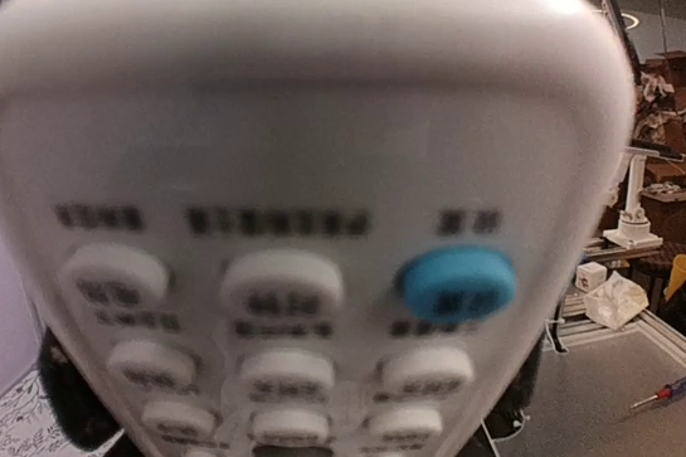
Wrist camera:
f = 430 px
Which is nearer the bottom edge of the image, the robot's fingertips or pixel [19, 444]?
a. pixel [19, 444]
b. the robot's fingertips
a.
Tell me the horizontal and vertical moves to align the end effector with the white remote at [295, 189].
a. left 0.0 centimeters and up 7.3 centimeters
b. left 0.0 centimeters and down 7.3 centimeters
a.
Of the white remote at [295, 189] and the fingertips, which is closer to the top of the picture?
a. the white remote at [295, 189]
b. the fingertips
a.
